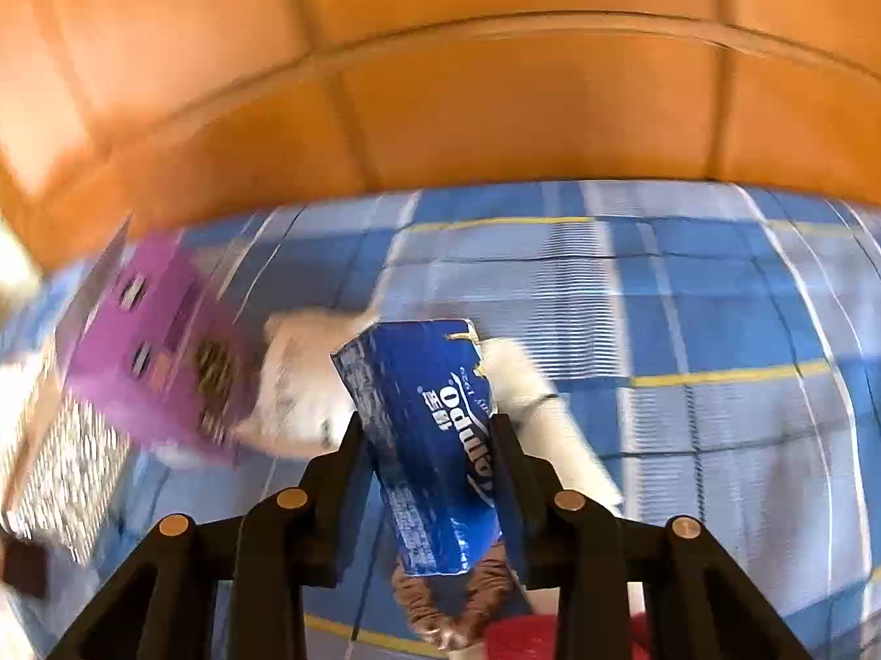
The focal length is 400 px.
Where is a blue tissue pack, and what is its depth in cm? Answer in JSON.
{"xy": [414, 380], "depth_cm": 11.0}
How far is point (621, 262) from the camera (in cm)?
28.9
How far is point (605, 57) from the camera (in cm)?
28.2
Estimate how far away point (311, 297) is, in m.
0.337
